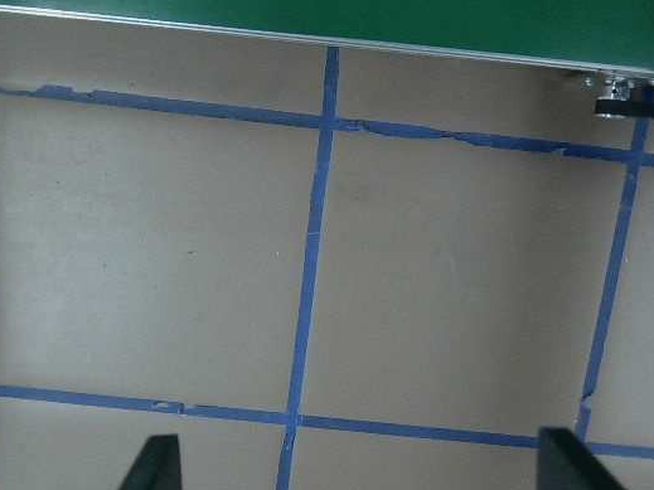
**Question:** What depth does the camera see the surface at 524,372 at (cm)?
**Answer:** Roughly 48.2 centimeters.

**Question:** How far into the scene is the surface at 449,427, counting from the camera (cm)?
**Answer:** The camera is 48.8 centimeters from the surface at 449,427.

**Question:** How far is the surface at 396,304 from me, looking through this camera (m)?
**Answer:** Around 0.467 meters.

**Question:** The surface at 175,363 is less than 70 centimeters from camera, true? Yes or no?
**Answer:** yes

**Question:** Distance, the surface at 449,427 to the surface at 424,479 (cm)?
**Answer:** Around 5.0 centimeters, point to point.

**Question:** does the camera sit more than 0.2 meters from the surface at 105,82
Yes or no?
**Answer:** yes

